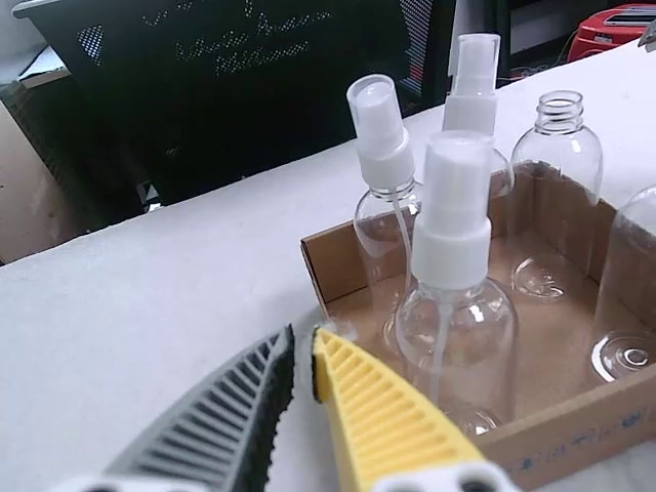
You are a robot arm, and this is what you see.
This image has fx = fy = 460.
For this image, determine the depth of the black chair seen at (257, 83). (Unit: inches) About 18.6 inches from the camera.
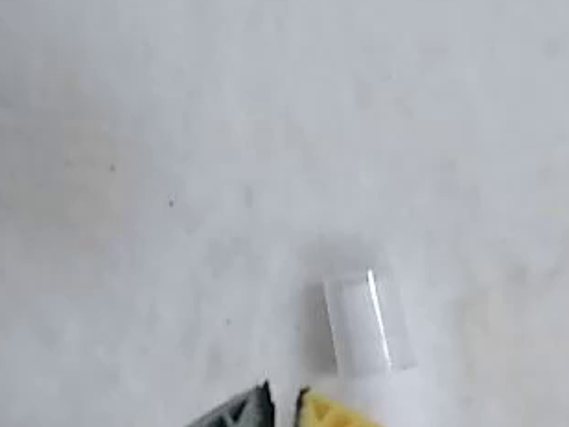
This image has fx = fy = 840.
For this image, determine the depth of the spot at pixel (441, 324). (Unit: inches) About 8.0 inches from the camera.
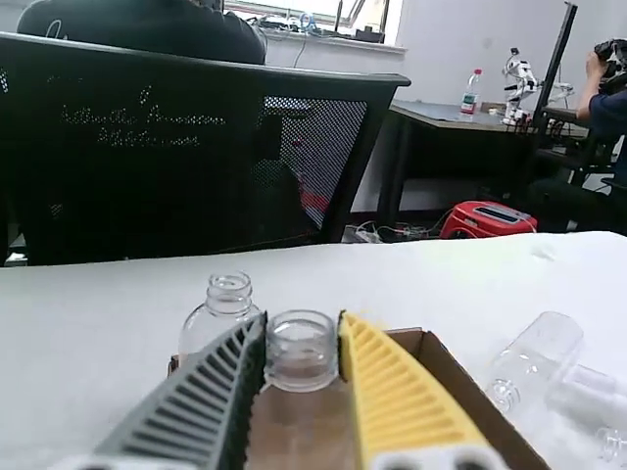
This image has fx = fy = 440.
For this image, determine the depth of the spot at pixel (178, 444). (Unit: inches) About 3.1 inches from the camera.
